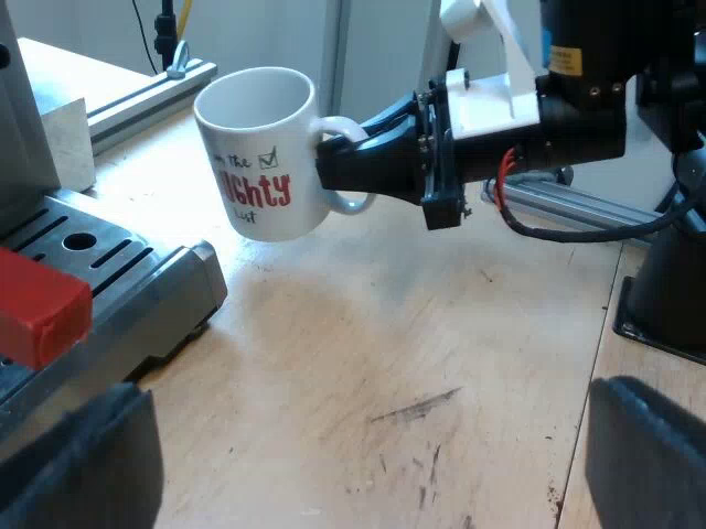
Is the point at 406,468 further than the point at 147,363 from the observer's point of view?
No

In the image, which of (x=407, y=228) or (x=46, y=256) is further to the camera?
(x=407, y=228)

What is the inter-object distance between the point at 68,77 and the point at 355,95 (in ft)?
2.658

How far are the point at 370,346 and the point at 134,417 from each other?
1.138 ft

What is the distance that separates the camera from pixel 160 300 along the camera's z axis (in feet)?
1.273

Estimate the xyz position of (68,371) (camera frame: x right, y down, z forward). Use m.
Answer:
(-0.146, 0.045, 0.335)

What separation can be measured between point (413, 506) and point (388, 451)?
36 mm

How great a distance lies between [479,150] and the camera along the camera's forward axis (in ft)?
1.274

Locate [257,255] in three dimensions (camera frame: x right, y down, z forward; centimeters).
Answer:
(-8.1, -2.0, 51.9)

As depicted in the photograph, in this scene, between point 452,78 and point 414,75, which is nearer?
point 452,78

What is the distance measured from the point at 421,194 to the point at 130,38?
4.022ft

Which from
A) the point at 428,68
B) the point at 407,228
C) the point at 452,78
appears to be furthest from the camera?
the point at 428,68

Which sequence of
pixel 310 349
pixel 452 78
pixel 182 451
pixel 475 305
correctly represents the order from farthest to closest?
1. pixel 475 305
2. pixel 310 349
3. pixel 452 78
4. pixel 182 451

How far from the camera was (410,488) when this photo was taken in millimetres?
365

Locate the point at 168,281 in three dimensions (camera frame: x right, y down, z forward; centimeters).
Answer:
(-11.4, 0.0, 39.5)

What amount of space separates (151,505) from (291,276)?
1.280 feet

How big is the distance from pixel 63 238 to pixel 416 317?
23.8 cm

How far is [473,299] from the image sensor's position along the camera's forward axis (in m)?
0.507

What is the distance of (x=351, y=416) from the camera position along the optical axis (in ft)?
1.315

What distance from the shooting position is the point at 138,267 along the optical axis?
0.396 metres

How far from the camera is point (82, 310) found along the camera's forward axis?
17.0 centimetres

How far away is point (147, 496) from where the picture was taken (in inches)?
4.49

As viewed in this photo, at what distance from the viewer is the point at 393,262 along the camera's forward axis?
53.3 centimetres
